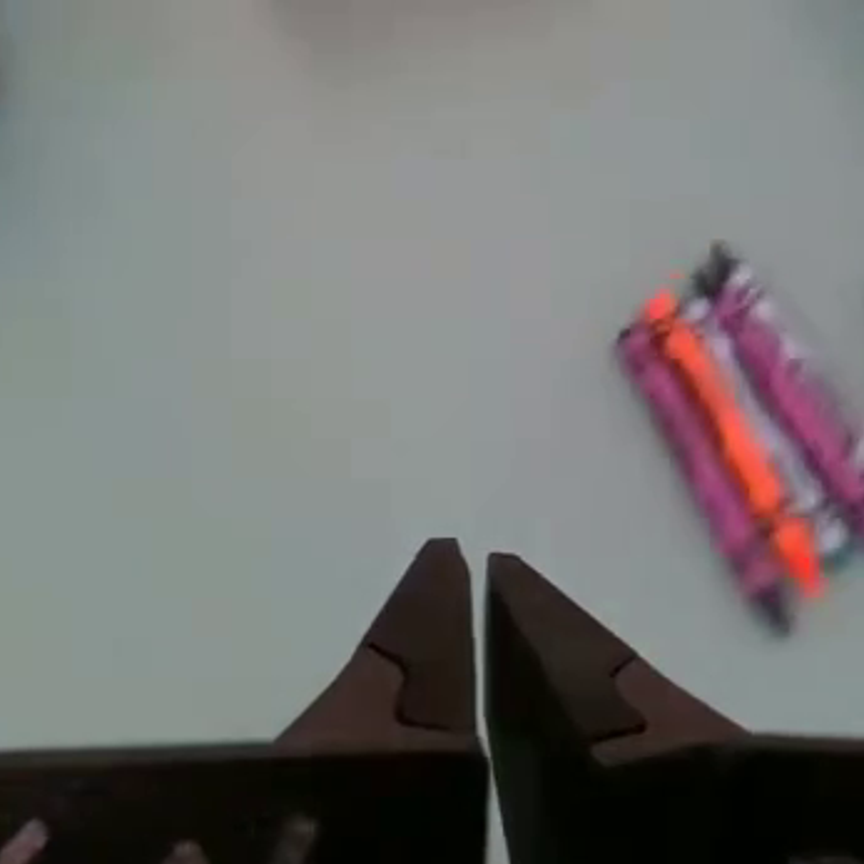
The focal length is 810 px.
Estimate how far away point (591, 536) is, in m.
0.210
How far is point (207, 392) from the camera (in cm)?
24.0
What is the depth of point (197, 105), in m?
0.281
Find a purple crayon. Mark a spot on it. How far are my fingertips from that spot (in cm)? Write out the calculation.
Where the fingertips would meet: at (479, 587), depth ~ 10.9 cm
Purple crayon: at (735, 534), depth ~ 20.3 cm
Forward = object depth - fingertip depth = 20.3 - 10.9 = 9.4 cm
Right of the fingertips ~ 7.4 cm
Down from the fingertips ~ 0.3 cm
Distance = sqrt(forward**2 + right**2 + down**2) = sqrt(9.4**2 + 7.4**2 + 0.3**2) = 12.0 cm
